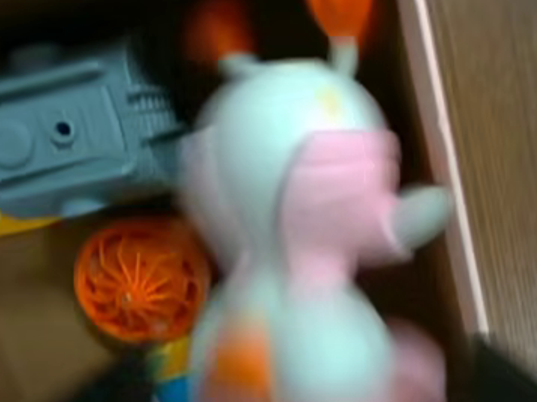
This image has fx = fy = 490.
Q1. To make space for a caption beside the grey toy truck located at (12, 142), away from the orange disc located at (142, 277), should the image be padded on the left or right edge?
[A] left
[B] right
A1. A

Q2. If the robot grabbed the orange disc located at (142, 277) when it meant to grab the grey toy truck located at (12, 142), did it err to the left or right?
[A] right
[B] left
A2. A

